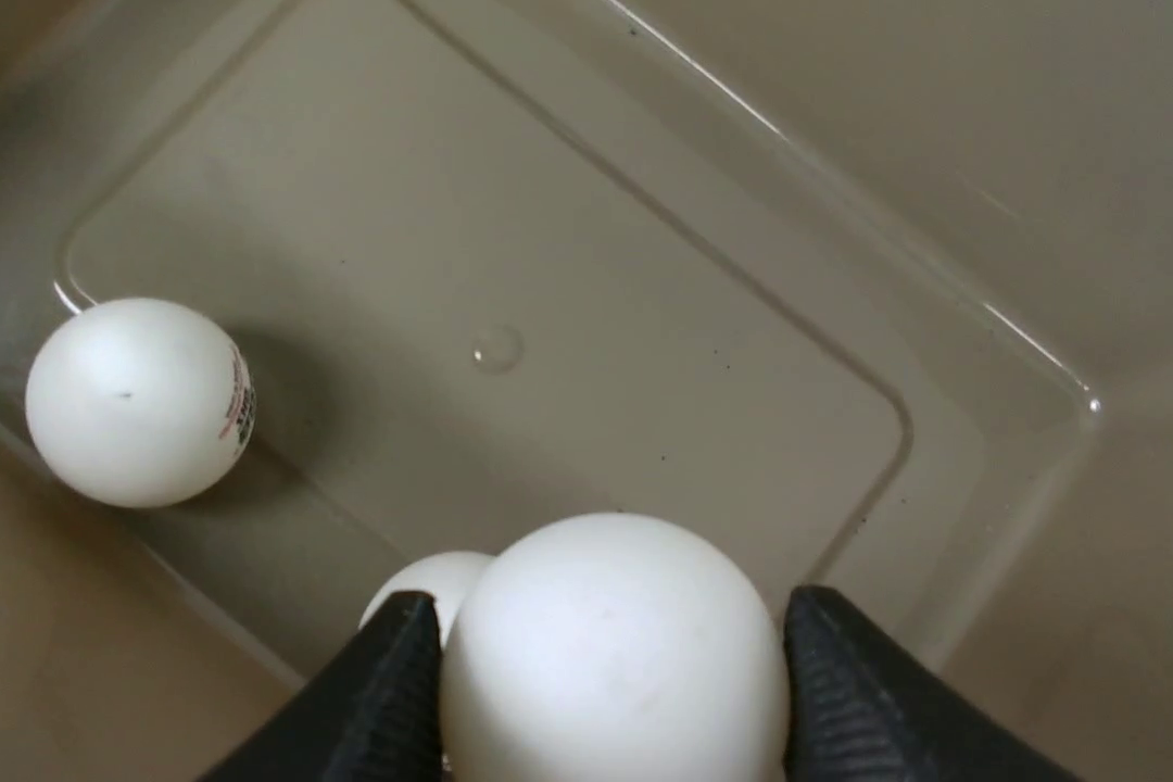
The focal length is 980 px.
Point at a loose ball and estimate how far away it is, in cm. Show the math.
Pixel: (138, 403)
Endpoints: (140, 298), (140, 507)
Span in the image = 507 - 298 = 209 px
Physical span ~ 4.0 cm
Distance from the camera = focal length * physical span / span in the image = 980 * 4.0 / 209 = 18.8 cm
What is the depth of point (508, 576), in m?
0.109
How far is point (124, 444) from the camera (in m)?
0.179
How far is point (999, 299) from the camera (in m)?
0.232
